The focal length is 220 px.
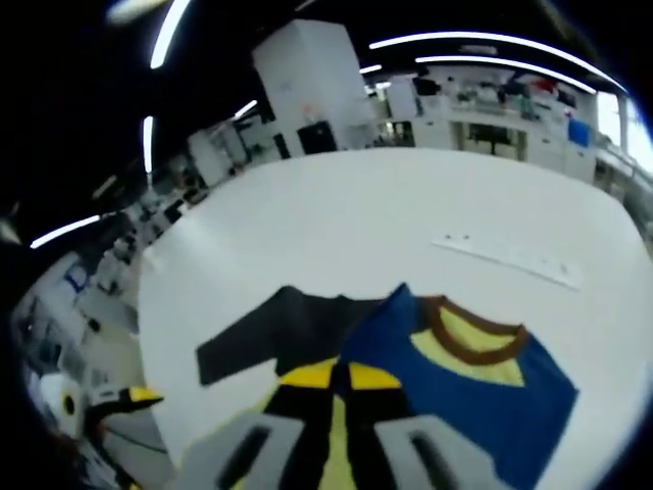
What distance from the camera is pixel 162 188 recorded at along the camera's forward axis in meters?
3.699

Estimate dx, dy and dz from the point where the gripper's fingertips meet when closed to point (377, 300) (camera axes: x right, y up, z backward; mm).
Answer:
(48, 3, -167)

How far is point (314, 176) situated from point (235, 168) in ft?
17.745

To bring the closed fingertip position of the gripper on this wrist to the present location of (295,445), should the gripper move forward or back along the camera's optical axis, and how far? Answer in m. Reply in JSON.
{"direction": "back", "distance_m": 0.081}

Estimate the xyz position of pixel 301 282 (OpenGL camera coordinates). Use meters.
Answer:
(-0.058, -0.032, -0.369)

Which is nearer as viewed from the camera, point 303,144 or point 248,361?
point 248,361

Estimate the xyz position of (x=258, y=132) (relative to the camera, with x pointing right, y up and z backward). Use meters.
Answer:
(-1.954, 3.363, -4.476)

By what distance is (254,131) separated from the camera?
4504mm

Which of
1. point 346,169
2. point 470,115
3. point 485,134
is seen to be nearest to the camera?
point 346,169

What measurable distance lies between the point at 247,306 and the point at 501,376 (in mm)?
399

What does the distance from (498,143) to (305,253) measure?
2908mm

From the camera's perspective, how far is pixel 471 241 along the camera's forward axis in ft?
1.052

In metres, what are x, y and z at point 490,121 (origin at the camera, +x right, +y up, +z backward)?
(1.448, 1.324, -1.267)

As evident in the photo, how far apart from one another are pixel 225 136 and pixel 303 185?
5604mm

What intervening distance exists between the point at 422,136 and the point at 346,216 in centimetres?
181.2

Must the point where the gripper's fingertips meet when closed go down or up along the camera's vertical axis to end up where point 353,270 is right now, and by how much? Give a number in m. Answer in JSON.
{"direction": "up", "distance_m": 0.045}

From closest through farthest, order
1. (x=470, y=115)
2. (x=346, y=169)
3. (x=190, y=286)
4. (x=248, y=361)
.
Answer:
(x=248, y=361), (x=190, y=286), (x=346, y=169), (x=470, y=115)

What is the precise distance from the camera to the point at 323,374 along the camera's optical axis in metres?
0.096

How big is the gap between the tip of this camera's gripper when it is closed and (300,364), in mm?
152

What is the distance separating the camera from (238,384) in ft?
0.810

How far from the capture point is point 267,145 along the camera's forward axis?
4.657 metres

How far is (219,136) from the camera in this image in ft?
14.301

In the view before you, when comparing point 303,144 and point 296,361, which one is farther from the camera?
point 303,144

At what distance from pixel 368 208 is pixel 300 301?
11.38 inches

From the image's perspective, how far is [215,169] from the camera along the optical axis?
470.3cm

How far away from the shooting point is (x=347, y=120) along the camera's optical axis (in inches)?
82.21
